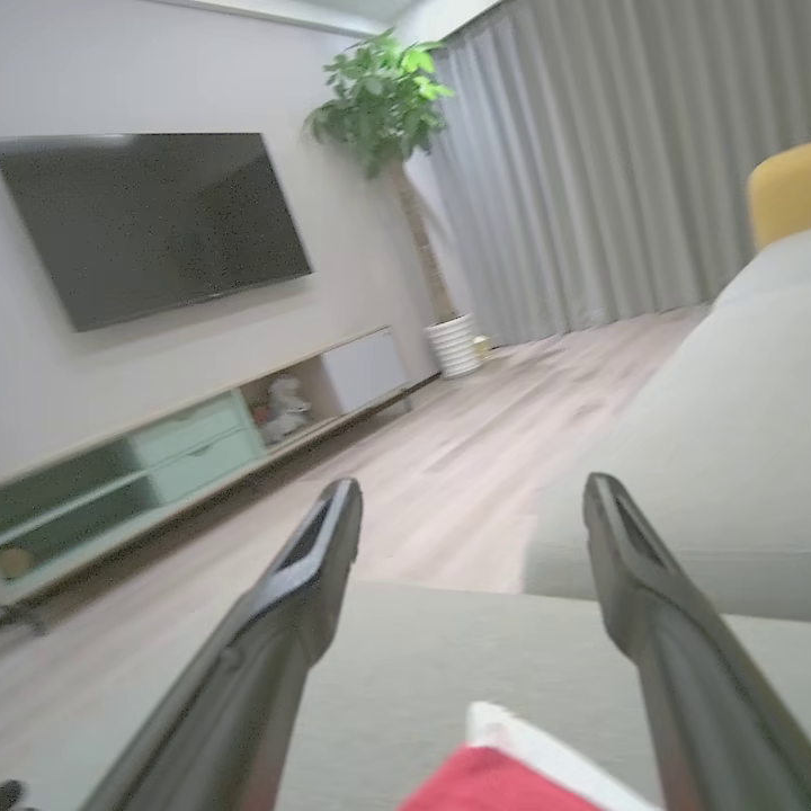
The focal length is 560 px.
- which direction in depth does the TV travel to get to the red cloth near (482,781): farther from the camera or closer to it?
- closer
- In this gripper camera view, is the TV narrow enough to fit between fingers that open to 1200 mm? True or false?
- true
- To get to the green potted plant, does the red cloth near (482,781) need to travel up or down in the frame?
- up
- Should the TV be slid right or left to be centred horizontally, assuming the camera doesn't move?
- right
